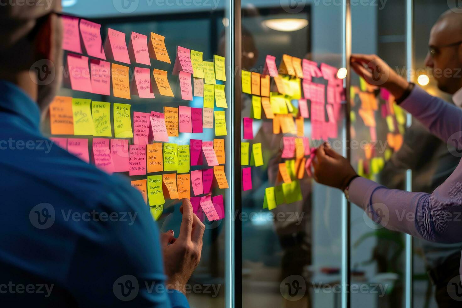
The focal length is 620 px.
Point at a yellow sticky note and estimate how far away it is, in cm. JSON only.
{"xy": [82, 117], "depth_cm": 123.9}
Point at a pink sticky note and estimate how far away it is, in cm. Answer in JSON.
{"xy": [92, 39], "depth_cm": 125.6}
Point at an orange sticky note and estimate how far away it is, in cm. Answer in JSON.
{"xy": [61, 116], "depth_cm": 119.9}
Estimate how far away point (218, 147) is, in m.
1.66
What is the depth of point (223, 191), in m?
1.68
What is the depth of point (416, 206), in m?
1.49
